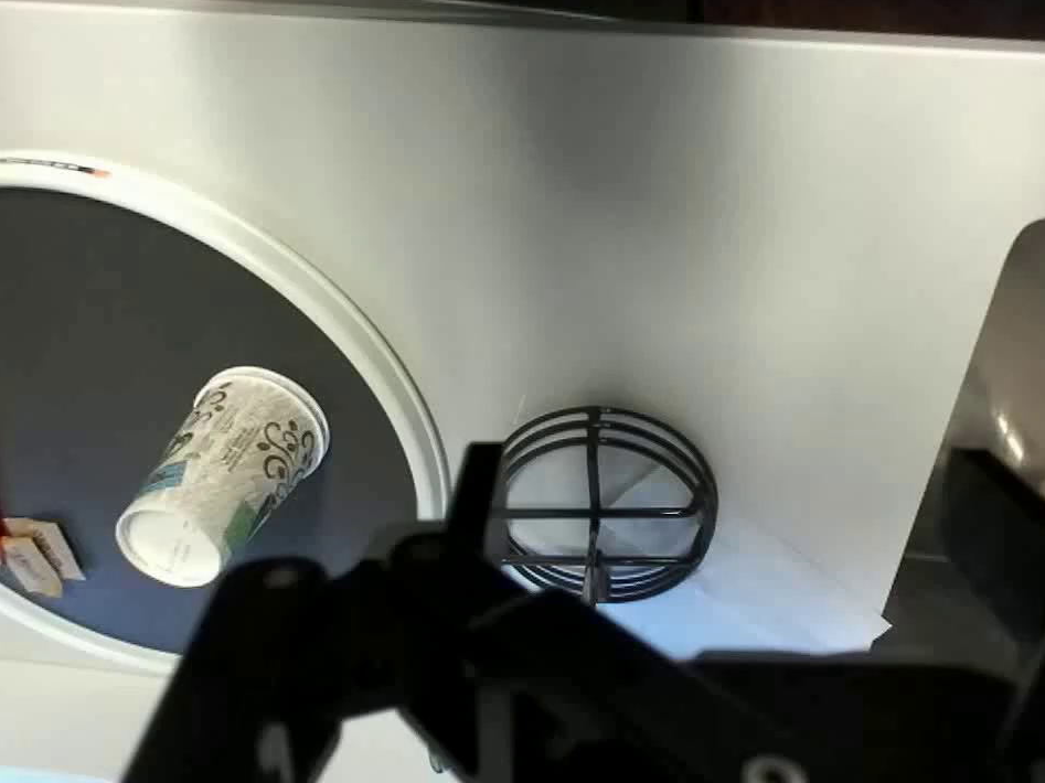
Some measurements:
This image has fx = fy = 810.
the cup located at 227,473 longest visible dimension (centimeters): 14
the cup located at 227,473_width (centimeters): 7
the cup located at 227,473 observed depth (centimeters): 47
